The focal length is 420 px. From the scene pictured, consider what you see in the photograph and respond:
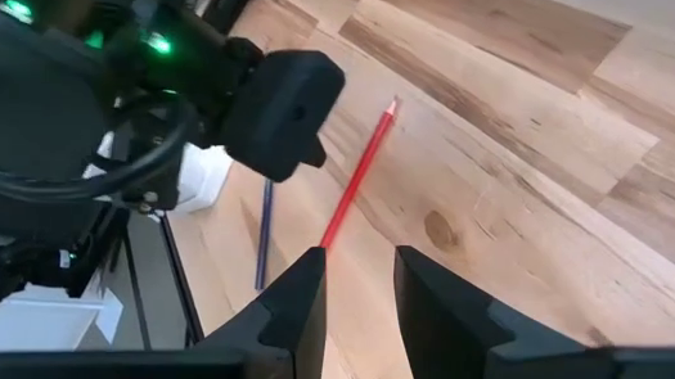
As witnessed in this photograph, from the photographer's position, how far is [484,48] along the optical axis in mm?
289

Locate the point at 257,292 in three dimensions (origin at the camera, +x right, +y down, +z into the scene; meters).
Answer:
(-0.074, 0.095, 0.382)

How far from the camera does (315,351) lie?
0.261 feet

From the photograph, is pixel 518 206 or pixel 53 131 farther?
pixel 518 206

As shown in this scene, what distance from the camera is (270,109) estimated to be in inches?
7.27

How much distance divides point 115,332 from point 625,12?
120.32 inches

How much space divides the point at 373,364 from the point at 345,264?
0.246 ft

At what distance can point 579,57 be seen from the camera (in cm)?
24.3

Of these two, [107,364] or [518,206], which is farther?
[518,206]

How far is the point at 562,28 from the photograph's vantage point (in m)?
0.255

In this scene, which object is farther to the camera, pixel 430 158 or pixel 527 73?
pixel 430 158

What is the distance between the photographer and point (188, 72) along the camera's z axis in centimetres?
18.8

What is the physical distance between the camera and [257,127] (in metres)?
0.183

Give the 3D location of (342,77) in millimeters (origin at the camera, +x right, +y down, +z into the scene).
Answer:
(2, -49, 183)

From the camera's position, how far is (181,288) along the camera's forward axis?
1.562 ft

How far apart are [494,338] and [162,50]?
0.551ft

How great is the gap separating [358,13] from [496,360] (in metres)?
0.387

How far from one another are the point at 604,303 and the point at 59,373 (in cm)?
23.0

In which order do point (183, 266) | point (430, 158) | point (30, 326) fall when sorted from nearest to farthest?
1. point (430, 158)
2. point (183, 266)
3. point (30, 326)

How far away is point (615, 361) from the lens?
0.123ft

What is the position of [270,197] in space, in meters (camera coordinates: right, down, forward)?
(-0.066, 0.008, 0.408)

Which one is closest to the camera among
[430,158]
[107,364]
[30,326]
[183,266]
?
[107,364]

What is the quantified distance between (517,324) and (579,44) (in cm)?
23.5
